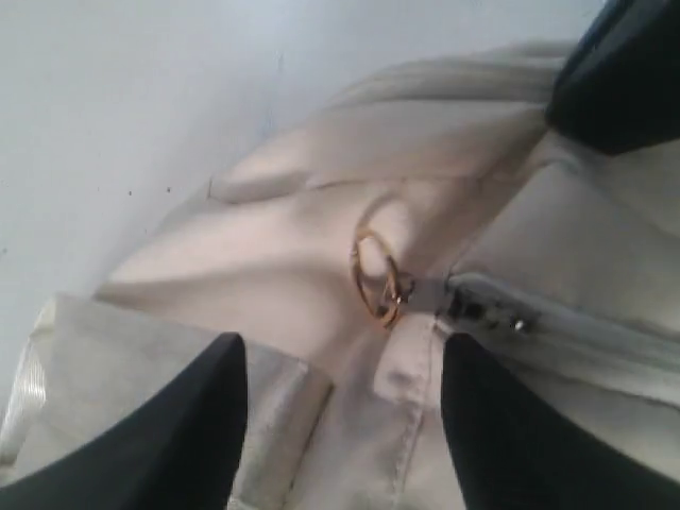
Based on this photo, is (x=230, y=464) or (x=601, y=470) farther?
(x=230, y=464)

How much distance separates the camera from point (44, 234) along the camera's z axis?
31.0 cm

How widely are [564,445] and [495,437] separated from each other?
0.041ft

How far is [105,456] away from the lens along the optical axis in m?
0.071

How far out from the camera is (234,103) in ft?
1.069

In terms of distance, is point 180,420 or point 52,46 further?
point 52,46

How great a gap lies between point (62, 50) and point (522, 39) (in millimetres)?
315

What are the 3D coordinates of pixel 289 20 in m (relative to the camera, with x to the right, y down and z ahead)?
(-0.033, -0.140, 0.349)

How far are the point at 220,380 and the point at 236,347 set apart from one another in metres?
0.012

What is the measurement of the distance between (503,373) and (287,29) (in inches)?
11.92

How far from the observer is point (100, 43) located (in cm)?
37.4

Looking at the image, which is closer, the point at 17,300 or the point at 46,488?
the point at 46,488

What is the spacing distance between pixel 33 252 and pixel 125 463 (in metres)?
0.281

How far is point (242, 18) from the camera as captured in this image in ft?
1.176

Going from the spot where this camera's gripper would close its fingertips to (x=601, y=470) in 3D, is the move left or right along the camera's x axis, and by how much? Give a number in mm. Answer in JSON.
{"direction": "right", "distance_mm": 32}

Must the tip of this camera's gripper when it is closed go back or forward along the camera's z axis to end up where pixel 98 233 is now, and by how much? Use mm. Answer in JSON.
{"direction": "forward", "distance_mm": 183}

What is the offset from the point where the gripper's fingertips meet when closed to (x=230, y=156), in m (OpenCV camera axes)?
(-0.066, -0.076, 0.189)

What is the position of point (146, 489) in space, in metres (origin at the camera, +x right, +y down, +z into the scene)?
(-0.023, 0.030, 0.062)

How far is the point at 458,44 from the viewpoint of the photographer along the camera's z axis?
1.034 ft

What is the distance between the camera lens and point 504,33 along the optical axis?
1.028 ft

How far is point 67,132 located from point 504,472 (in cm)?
34.5

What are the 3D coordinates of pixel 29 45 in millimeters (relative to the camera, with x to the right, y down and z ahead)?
(-229, -138, 391)

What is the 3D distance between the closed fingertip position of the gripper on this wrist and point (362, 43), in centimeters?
25.8

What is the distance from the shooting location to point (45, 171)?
13.04 inches

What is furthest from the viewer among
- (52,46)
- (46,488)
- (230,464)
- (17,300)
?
(52,46)

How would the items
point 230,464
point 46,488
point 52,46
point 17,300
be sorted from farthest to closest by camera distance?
point 52,46
point 17,300
point 230,464
point 46,488

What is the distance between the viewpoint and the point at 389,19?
33.4 cm
